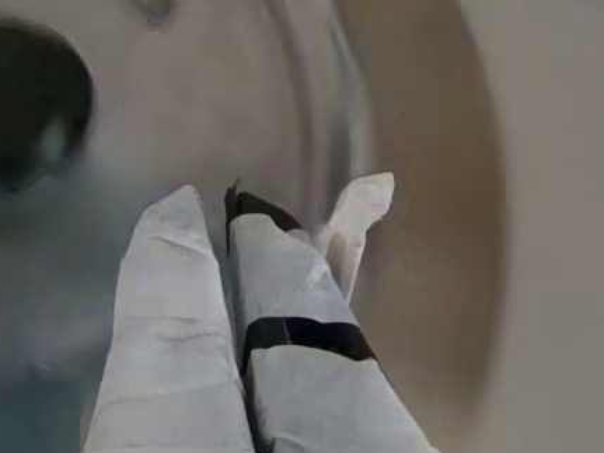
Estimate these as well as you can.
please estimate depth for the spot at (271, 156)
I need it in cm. Somewhere near 23.1 cm.
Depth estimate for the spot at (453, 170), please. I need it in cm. 24.7 cm, roughly.
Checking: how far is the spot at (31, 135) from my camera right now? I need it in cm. It's roughly 19.9 cm from the lens.
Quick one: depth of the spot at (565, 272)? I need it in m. It's about 0.243 m away.
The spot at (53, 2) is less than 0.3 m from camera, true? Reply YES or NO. YES
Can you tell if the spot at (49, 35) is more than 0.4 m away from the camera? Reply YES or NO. NO
